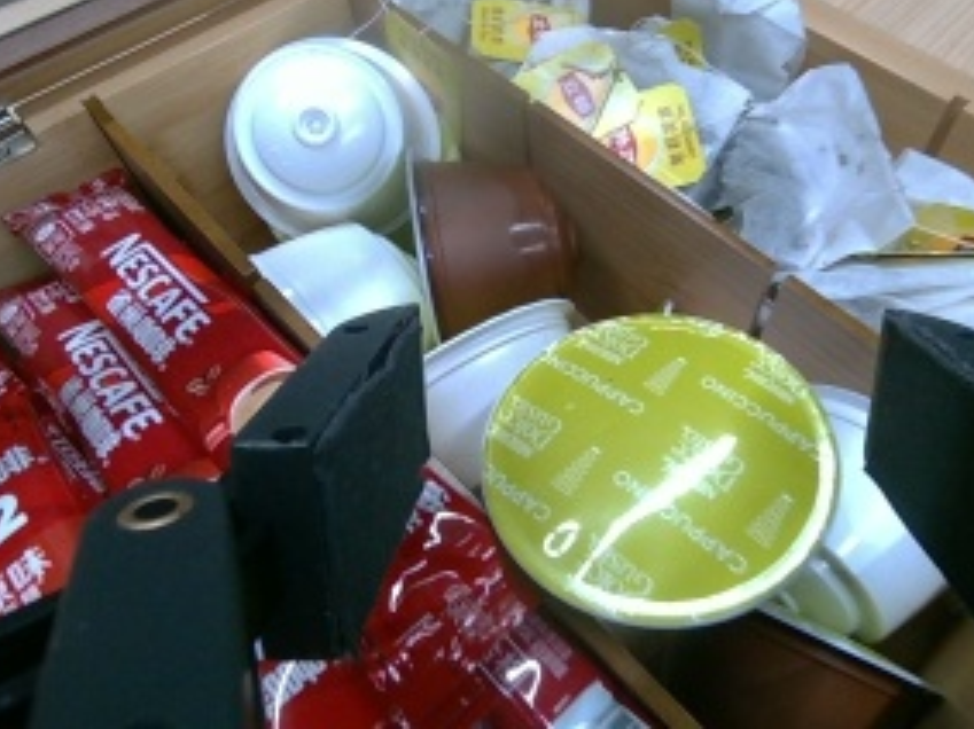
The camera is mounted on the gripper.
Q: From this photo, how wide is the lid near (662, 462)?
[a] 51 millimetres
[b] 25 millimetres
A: a
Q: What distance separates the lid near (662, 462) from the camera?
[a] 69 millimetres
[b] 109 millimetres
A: b
